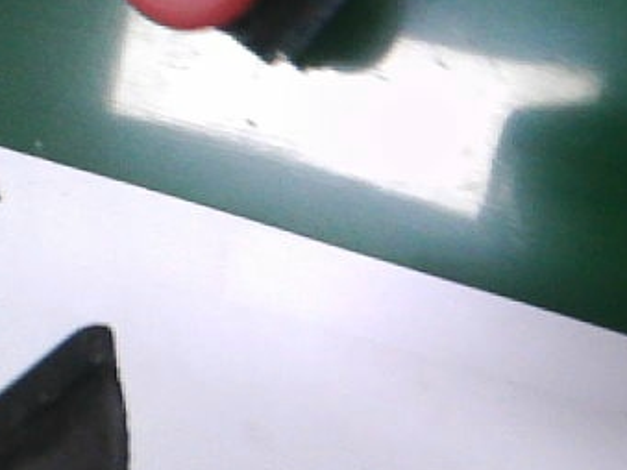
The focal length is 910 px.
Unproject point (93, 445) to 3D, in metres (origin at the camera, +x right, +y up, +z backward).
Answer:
(-0.024, -0.023, -0.107)

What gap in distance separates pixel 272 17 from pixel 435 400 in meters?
0.182

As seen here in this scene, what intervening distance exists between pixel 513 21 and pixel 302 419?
0.177 metres

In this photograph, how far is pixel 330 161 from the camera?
26.4cm

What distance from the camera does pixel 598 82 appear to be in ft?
0.789

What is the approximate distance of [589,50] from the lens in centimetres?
24.0

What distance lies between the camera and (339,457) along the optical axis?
0.350m

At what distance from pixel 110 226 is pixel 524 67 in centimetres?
18.7

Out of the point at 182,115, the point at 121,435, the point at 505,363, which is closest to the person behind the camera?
the point at 121,435

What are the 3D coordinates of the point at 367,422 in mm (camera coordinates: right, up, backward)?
(20, -69, -346)

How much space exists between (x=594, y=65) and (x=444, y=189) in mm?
54

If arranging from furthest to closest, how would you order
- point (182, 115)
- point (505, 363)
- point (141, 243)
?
1. point (141, 243)
2. point (505, 363)
3. point (182, 115)

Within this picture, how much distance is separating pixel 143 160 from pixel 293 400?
12.0cm

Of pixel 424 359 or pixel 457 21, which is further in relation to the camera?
pixel 424 359

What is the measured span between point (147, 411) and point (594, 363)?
0.562 feet

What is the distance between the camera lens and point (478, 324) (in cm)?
33.0

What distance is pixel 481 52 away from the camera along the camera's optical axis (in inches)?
9.78

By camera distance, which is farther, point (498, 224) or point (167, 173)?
point (167, 173)

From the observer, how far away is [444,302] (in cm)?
33.3

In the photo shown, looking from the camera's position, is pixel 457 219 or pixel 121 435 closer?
pixel 121 435

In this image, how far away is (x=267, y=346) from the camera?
0.354 meters

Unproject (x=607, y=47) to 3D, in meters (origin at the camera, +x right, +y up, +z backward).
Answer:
(0.080, 0.051, -0.239)

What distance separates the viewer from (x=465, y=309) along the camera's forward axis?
331 millimetres
